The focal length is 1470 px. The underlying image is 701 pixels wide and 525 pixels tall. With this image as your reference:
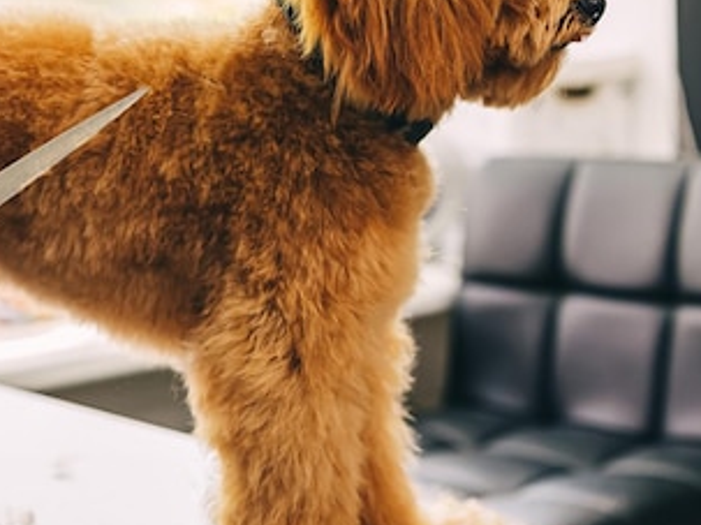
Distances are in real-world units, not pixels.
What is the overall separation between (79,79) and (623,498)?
1227 millimetres

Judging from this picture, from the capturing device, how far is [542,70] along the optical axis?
3.13ft

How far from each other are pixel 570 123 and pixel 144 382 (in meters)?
0.91

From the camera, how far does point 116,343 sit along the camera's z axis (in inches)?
40.3

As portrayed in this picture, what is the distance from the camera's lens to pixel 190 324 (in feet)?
3.18

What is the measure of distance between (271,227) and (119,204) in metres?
0.10

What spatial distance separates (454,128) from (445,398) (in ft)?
2.13

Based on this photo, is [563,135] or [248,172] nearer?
[248,172]

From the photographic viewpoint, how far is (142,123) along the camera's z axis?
0.93 meters

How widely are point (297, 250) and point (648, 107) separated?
183 centimetres

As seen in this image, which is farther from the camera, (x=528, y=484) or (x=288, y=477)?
(x=528, y=484)

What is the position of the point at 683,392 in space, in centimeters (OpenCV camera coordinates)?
(49, 19, 222)

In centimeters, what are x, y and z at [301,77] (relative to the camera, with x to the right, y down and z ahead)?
(-3, -12, 94)

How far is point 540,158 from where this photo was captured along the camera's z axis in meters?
2.43

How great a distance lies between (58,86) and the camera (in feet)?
3.08

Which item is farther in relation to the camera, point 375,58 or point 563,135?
point 563,135

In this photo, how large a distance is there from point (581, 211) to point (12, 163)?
5.01 ft

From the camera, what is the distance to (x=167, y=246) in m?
0.94

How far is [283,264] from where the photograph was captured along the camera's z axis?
922 millimetres

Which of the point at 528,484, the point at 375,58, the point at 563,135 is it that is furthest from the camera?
the point at 563,135

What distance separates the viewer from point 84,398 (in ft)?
7.24

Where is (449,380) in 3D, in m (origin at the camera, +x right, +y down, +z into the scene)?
(0.17, 0.20, 2.50)

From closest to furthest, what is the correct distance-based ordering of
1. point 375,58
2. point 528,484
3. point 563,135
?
1. point 375,58
2. point 528,484
3. point 563,135
